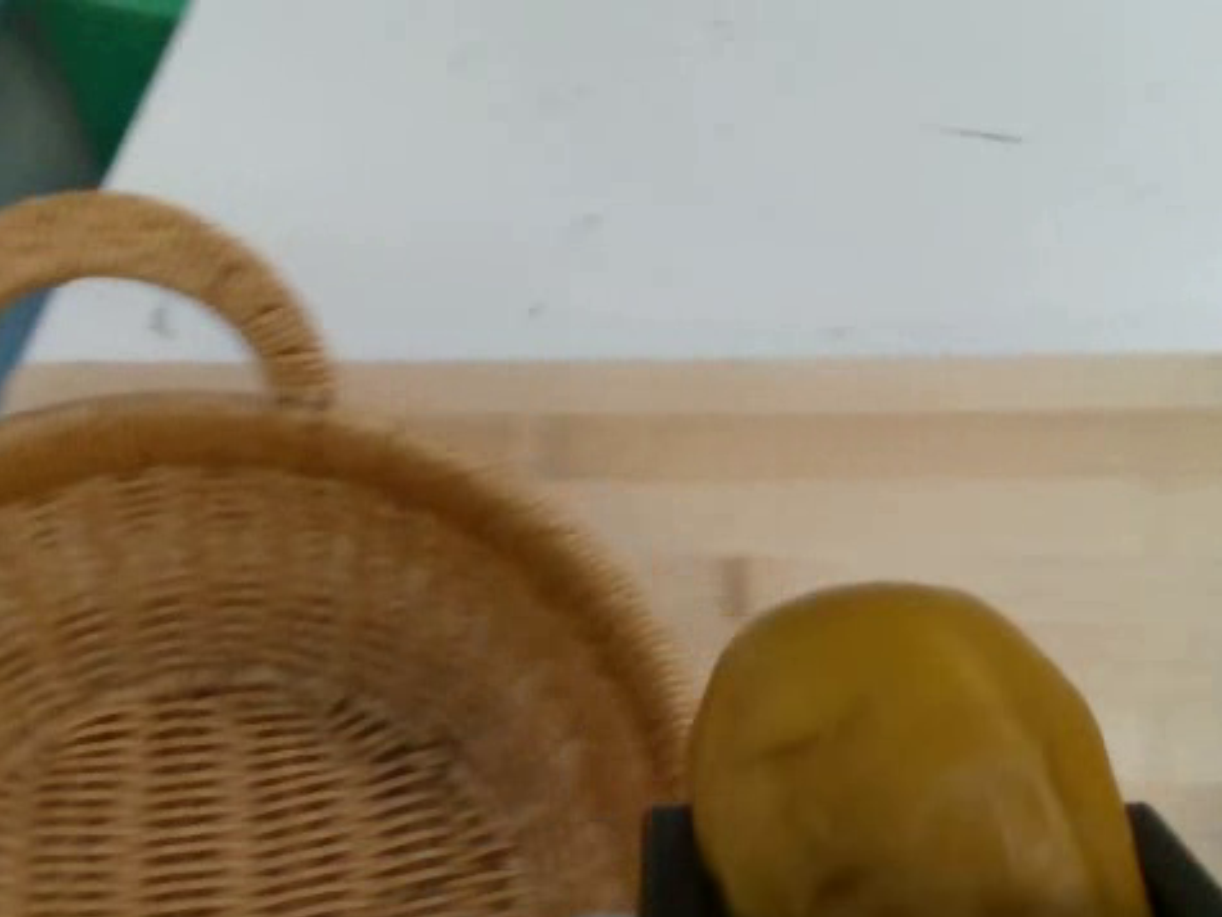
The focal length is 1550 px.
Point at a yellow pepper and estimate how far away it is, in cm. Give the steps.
Pixel: (915, 848)
Opposite edges: (731, 910), (1129, 820)
Span in pixels = sqrt((1129 - 731)^2 + (910 - 820)^2) = 408 px
Physical span ≈ 4.1 cm
Depth = focal length * physical span / span in pixels = 1550 * 4.1 / 408 = 15.6 cm
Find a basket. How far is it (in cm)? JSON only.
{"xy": [178, 794], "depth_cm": 40.3}
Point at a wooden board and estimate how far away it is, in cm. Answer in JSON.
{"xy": [920, 491], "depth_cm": 44.4}
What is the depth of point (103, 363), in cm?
47.3
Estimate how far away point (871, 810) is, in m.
0.15
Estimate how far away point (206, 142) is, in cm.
51.7
